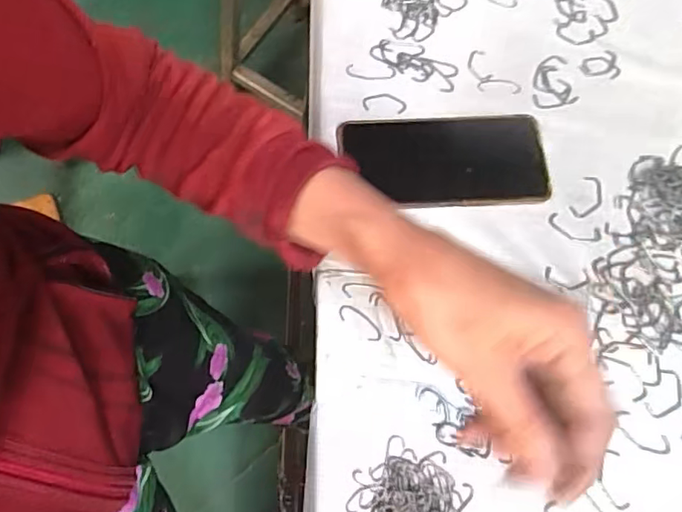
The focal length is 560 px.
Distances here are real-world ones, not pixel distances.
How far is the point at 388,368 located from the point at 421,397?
3.1 cm

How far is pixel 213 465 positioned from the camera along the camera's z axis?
3.673ft

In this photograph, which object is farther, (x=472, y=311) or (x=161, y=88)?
(x=161, y=88)

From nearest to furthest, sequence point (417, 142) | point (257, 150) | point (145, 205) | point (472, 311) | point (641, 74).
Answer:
point (472, 311) < point (257, 150) < point (417, 142) < point (641, 74) < point (145, 205)

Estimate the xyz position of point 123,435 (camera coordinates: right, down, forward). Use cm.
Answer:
(-16.2, 13.2, 39.8)

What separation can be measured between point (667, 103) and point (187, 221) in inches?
36.43

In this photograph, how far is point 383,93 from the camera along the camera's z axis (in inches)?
19.61

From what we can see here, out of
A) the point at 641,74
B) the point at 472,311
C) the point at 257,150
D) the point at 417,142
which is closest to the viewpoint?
the point at 472,311

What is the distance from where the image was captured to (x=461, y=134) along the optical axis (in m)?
0.488

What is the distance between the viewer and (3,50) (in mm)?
207

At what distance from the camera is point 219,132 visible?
0.301 m

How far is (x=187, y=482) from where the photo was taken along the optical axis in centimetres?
110.0

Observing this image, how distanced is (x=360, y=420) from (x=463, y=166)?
220mm

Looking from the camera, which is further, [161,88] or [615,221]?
[615,221]

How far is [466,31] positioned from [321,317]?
0.295 meters

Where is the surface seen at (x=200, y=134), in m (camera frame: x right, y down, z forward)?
(-0.080, -0.069, 0.304)

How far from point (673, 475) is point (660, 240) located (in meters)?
0.177

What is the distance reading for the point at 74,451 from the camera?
0.356 m

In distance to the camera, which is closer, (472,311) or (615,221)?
(472,311)

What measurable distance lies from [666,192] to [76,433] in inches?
19.45

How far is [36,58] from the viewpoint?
0.225 meters

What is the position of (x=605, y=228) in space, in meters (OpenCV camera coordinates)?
(0.209, -0.024, 0.498)

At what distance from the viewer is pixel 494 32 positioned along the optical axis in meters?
0.529
